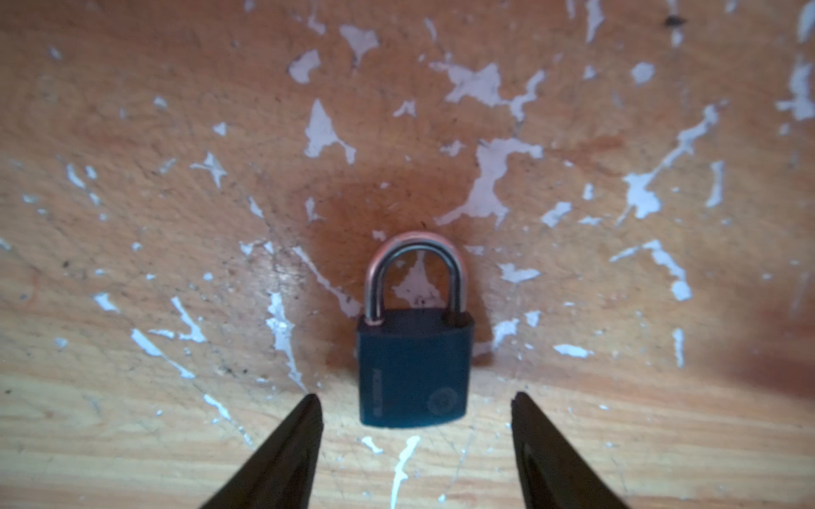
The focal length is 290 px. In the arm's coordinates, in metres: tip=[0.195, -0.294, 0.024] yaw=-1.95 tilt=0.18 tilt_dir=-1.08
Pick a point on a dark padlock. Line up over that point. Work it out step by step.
Dark padlock: at (412, 370)
Going straight down, the gripper lands at: (411, 409)
Error right in the picture ≈ 0.000 m
Error up in the picture ≈ 0.015 m
Picture right, in the arm's axes = (cos(yaw), sin(yaw)) = (cos(-1.95), sin(-1.95)) = (-0.370, -0.929)
Picture up, in the arm's axes = (-sin(yaw), cos(yaw)) = (0.929, -0.370)
Move = error right × picture right + error up × picture up = 0.000 × (-0.370, -0.929) + 0.015 × (0.929, -0.370) = (0.014, -0.006) m
New position = tip + move = (0.195, -0.294) + (0.014, -0.006) = (0.209, -0.300) m
Distance to move = √(0.014² + (-0.006)²) = 0.015 m
Already lined up (within 0.02 m)? 0.015 < 0.02, so yes
